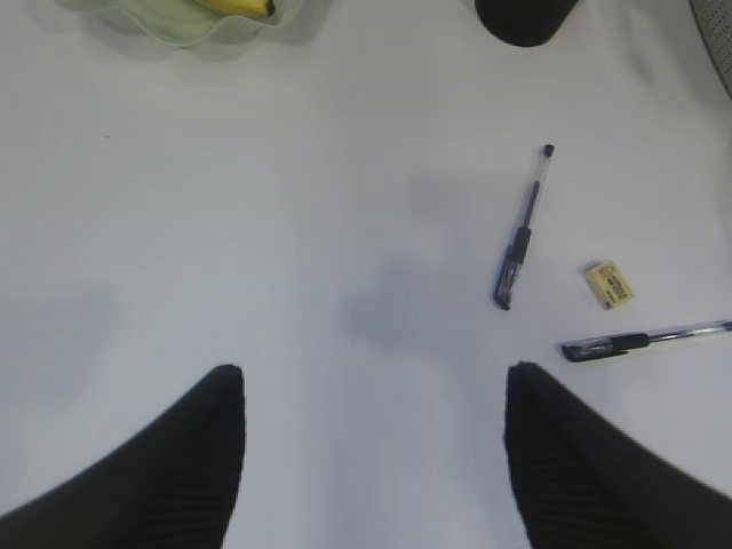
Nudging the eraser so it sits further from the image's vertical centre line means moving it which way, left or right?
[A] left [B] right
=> [B] right
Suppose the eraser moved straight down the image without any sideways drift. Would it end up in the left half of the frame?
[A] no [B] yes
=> [A] no
